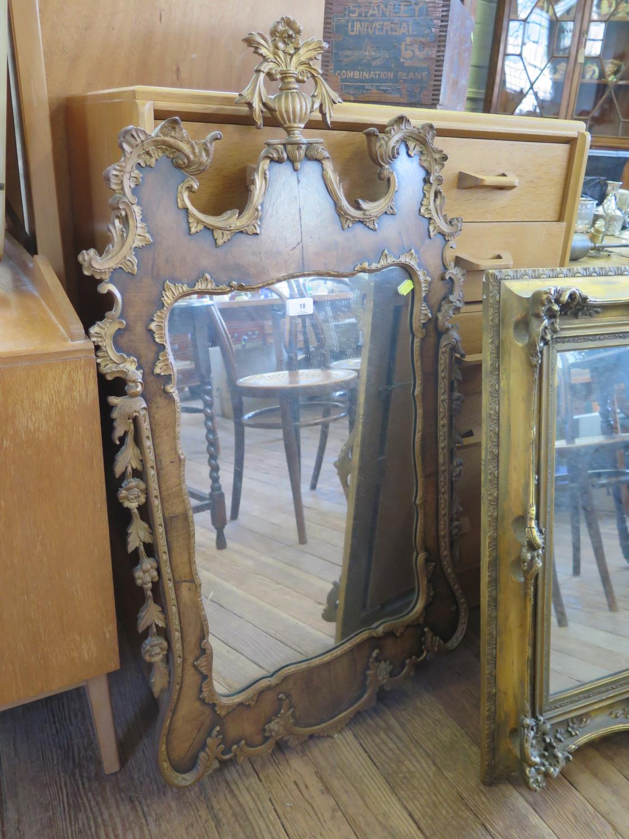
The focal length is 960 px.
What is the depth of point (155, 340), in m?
1.45
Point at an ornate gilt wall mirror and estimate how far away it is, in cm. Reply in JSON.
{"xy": [279, 423], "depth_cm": 161.5}
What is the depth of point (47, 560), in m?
1.45
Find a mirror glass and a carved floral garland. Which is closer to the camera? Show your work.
Mirror glass: at (298, 461), depth ≈ 165.8 cm
Carved floral garland: at (133, 484), depth ≈ 147.5 cm
Depths: 147.5 < 165.8
Answer: carved floral garland
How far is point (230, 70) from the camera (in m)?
1.81
